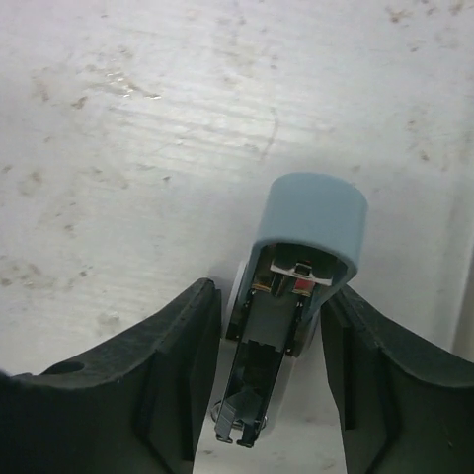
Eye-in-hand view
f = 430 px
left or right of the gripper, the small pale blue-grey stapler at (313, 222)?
Right
